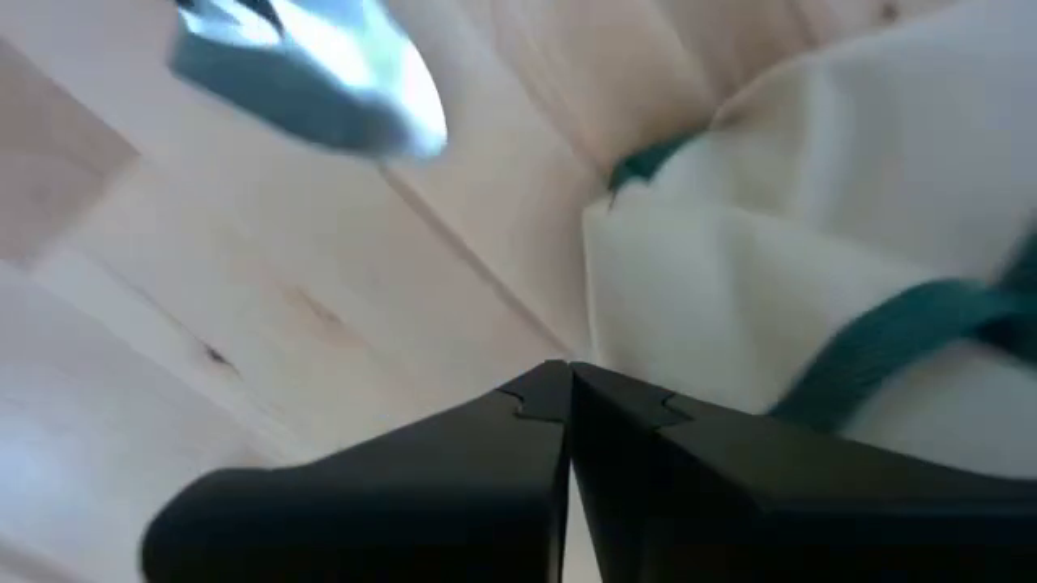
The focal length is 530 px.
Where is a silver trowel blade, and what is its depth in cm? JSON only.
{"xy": [311, 62], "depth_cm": 13.1}
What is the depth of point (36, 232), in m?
0.138
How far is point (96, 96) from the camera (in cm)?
13.1
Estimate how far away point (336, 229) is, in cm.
15.3
